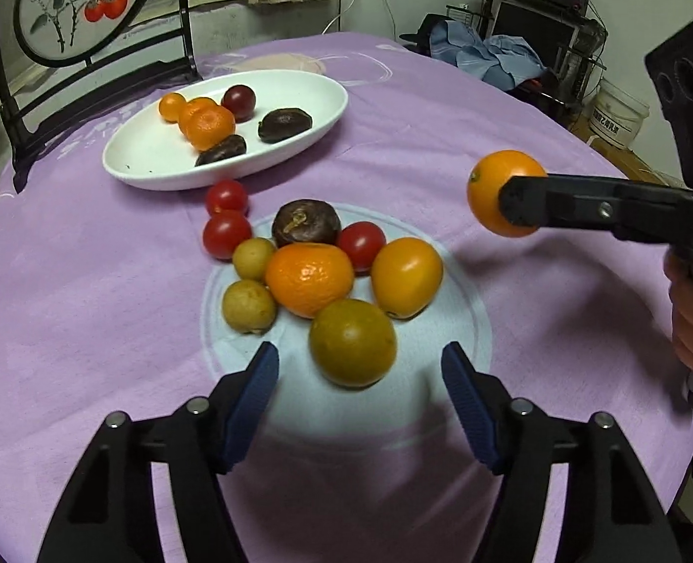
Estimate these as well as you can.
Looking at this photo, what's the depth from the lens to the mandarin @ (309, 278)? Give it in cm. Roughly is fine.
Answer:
Approximately 13 cm.
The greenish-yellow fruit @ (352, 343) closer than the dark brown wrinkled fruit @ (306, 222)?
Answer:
Yes
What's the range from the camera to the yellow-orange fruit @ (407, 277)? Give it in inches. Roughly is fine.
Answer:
6 in or so.
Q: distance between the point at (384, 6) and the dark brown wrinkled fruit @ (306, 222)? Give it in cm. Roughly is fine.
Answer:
Around 136 cm, point to point.
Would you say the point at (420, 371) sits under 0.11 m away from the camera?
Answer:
No
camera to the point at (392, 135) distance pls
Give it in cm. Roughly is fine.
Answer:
That's 27 cm.
